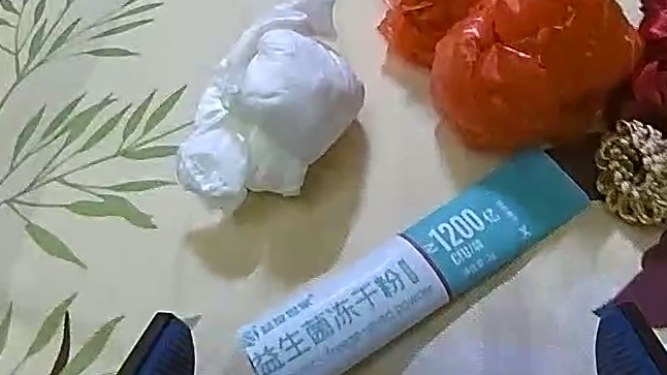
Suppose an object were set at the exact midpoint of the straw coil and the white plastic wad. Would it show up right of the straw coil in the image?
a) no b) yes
a
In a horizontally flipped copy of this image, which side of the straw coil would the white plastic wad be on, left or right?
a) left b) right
b
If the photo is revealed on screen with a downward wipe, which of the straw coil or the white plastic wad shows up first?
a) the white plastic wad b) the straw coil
a
